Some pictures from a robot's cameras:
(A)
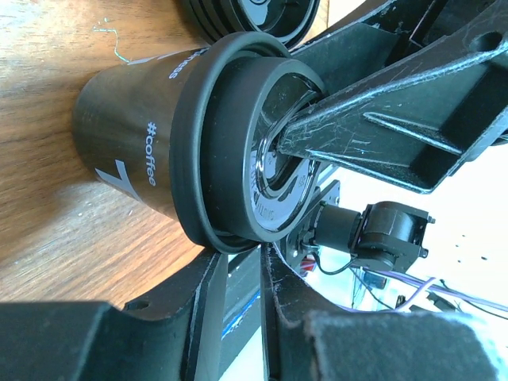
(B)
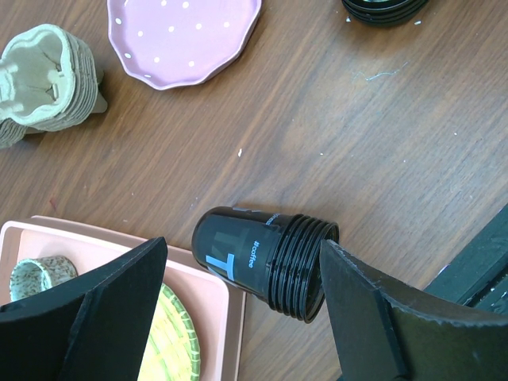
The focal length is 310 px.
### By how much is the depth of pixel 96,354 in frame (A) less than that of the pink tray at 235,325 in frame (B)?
11.4in.

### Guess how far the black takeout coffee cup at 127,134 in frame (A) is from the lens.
About 4.6in.

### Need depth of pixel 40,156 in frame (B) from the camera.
About 17.1in.

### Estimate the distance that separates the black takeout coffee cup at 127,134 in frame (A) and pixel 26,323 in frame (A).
About 3.8in.

